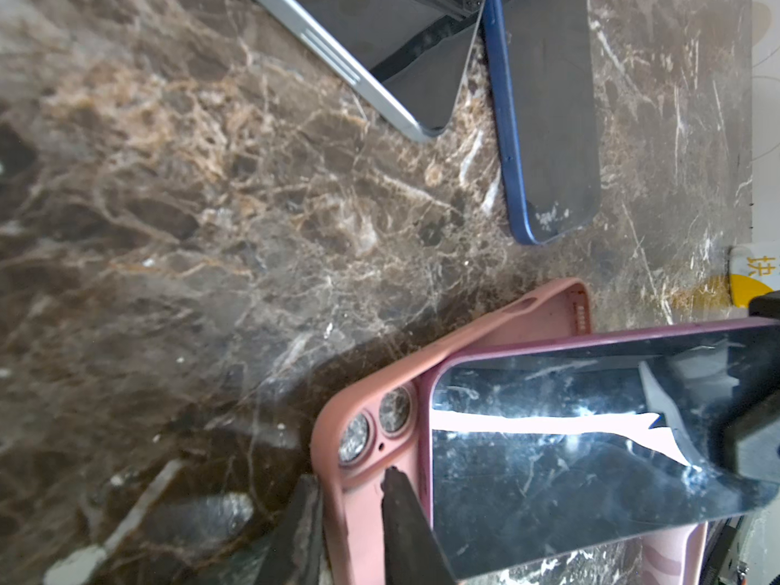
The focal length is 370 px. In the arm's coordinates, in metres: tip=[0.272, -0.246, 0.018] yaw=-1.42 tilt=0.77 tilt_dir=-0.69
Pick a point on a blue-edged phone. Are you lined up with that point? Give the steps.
Blue-edged phone: at (537, 24)
Spot straight below the gripper: (343, 494)
Gap right in the image ≈ 0.089 m
Gap up in the image ≈ 0.149 m
Image right, in the arm's axes = (cos(yaw), sin(yaw)) = (cos(-1.42), sin(-1.42)) = (0.150, -0.989)
Image up, in the arm's axes = (-sin(yaw), cos(yaw)) = (0.989, 0.150)
Move = gap right · image right + gap up · image up = 0.089 · (0.150, -0.989) + 0.149 · (0.989, 0.150) = (0.161, -0.066) m
New position = tip + move = (0.272, -0.246) + (0.161, -0.066) = (0.433, -0.312) m
Distance to move = √(0.161² + (-0.066)²) = 0.174 m
Lined up (within 0.02 m)? 0.174 ≥ 0.02, so no
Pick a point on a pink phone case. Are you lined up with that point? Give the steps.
Pink phone case: at (551, 311)
Spot straight below the gripper: (343, 494)
Gap right in the image ≈ 0.106 m
Gap up in the image ≈ 0.041 m
Image right, in the arm's axes = (cos(yaw), sin(yaw)) = (cos(-1.42), sin(-1.42)) = (0.150, -0.989)
Image up, in the arm's axes = (-sin(yaw), cos(yaw)) = (0.989, 0.150)
Move = gap right · image right + gap up · image up = 0.106 · (0.150, -0.989) + 0.041 · (0.989, 0.150) = (0.056, -0.099) m
New position = tip + move = (0.272, -0.246) + (0.056, -0.099) = (0.328, -0.345) m
Distance to move = √(0.056² + (-0.099)²) = 0.114 m
Lined up (within 0.02 m)? 0.114 ≥ 0.02, so no
